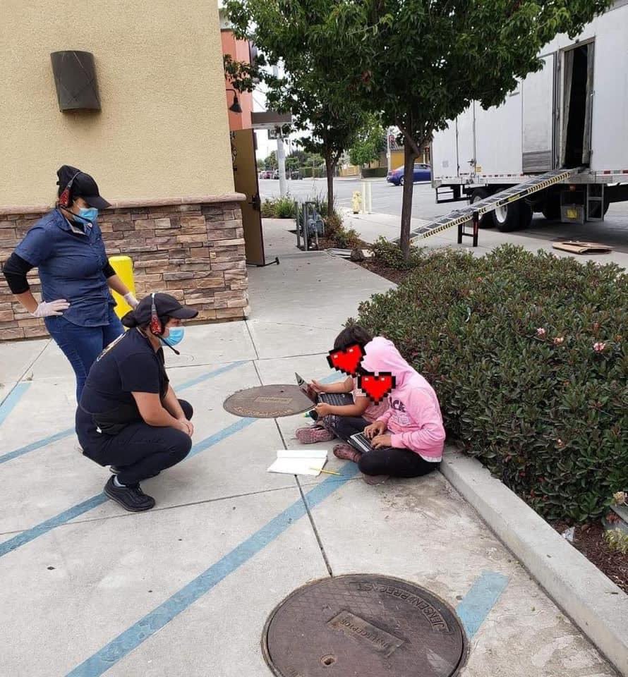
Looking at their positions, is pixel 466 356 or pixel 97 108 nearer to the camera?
pixel 466 356

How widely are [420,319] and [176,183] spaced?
12.6 ft

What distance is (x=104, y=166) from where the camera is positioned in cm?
722

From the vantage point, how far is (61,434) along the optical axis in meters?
4.66

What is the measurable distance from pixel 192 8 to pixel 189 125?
4.12 feet

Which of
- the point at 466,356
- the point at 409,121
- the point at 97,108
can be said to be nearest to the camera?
the point at 466,356

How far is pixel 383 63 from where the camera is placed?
29.2ft

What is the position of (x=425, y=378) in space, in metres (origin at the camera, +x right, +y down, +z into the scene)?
(0.73, 0.26, 4.20)

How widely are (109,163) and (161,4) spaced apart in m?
1.84

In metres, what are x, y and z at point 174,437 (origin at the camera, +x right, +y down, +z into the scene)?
(-0.77, 0.55, 3.53)

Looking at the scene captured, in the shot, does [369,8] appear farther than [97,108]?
Yes

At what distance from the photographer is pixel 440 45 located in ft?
28.7

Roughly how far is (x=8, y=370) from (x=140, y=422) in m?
3.44

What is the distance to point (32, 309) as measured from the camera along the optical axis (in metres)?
3.99

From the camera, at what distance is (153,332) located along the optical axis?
10.6ft

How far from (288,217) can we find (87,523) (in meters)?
20.7

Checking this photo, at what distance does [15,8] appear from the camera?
269 inches

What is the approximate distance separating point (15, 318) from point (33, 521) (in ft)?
14.6

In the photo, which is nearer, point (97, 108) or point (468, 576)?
point (468, 576)

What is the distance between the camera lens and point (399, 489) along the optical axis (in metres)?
3.68

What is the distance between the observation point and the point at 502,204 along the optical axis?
13531 millimetres

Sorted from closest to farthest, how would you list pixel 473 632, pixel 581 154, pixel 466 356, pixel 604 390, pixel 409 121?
pixel 473 632 < pixel 604 390 < pixel 466 356 < pixel 409 121 < pixel 581 154

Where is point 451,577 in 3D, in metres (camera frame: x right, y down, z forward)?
(0.62, 1.08, 2.88)
